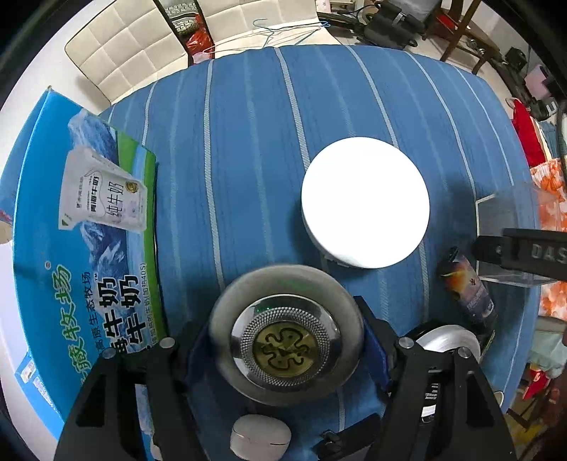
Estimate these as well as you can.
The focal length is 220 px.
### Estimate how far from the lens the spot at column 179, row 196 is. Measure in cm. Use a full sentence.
The spot at column 179, row 196 has a depth from the camera of 14.4 centimeters.

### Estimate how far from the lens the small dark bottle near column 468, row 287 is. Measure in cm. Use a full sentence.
The small dark bottle near column 468, row 287 has a depth from the camera of 11.0 centimeters.

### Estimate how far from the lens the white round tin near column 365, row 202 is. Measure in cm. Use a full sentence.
The white round tin near column 365, row 202 has a depth from the camera of 9.6 centimeters.

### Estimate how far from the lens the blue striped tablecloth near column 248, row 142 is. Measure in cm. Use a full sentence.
The blue striped tablecloth near column 248, row 142 has a depth from the camera of 14.1 centimeters.

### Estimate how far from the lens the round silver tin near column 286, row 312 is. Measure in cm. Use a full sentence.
The round silver tin near column 286, row 312 has a depth from the camera of 8.3 centimeters.

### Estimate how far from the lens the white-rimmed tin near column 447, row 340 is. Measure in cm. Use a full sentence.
The white-rimmed tin near column 447, row 340 has a depth from the camera of 9.6 centimeters.

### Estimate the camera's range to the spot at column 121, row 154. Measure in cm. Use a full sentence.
The z-distance from the camera to the spot at column 121, row 154 is 9.9 centimeters.

